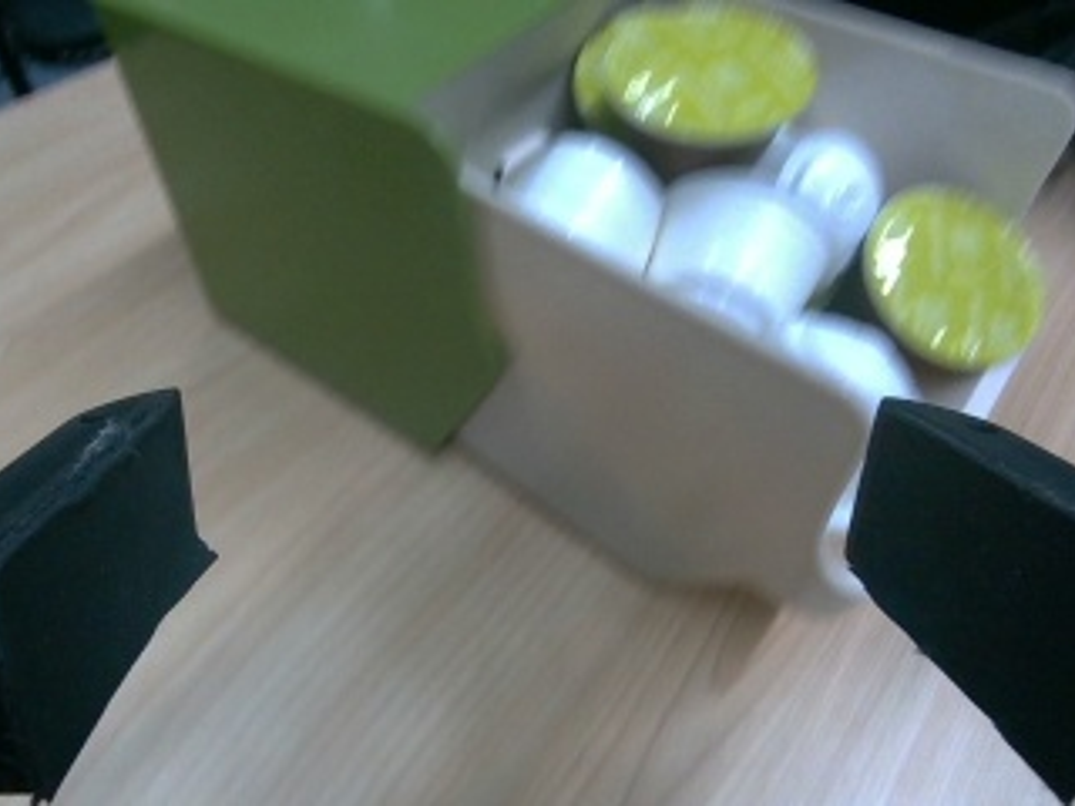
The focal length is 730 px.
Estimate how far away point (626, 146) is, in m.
0.199
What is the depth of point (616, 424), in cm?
18.0
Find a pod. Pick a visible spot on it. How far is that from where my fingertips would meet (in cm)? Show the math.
Where the fingertips would meet: at (515, 451), depth ~ 11.4 cm
Pod: at (955, 273), depth ~ 20.1 cm
Forward = object depth - fingertip depth = 20.1 - 11.4 = 8.7 cm
Right of the fingertips ~ 13.0 cm
Down from the fingertips ~ -4.4 cm
Distance = sqrt(forward**2 + right**2 + down**2) = sqrt(8.7**2 + 13.0**2 + (-4.4)**2) = 16.2 cm
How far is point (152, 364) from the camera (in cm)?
28.8
